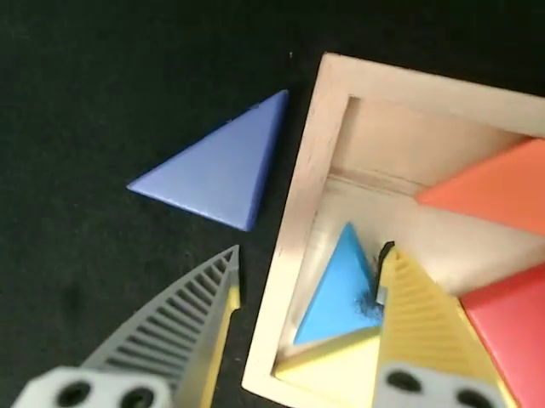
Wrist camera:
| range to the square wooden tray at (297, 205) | 12.4 centimeters |
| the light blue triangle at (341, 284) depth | 12.8 centimeters |
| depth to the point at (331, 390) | 13.9 centimeters |
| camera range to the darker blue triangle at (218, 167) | 12.5 centimeters |
